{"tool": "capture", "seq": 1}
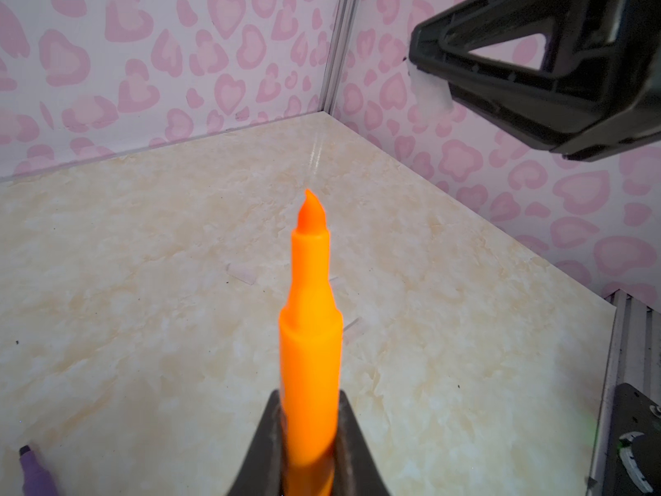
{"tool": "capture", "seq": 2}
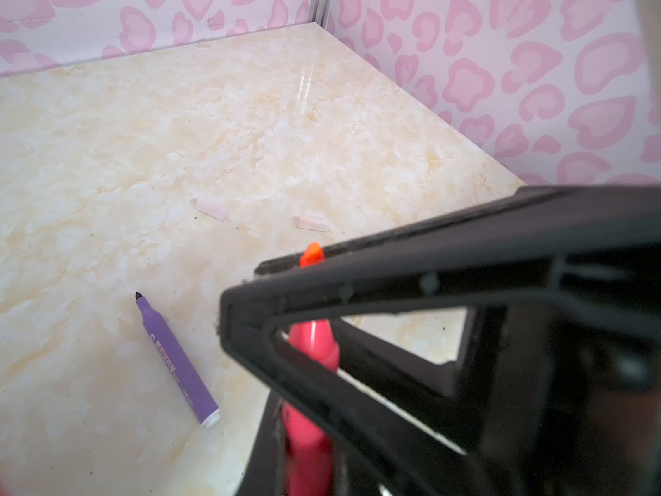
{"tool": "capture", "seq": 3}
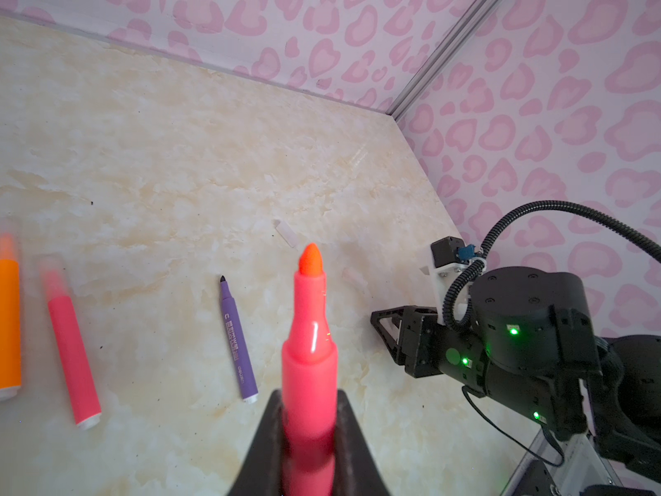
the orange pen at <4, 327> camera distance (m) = 0.183
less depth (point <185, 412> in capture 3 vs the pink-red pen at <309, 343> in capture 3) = pink-red pen at <309, 343> in capture 3
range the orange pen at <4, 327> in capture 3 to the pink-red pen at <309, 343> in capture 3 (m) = 0.264
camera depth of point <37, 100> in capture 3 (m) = 0.275
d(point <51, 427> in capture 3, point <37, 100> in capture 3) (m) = 0.312
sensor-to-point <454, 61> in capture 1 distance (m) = 0.133
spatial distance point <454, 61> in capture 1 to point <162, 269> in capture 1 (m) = 0.345
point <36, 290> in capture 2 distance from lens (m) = 0.217
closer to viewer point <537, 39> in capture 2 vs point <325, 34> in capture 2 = point <537, 39> in capture 2
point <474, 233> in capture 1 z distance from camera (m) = 0.546
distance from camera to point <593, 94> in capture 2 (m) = 0.462
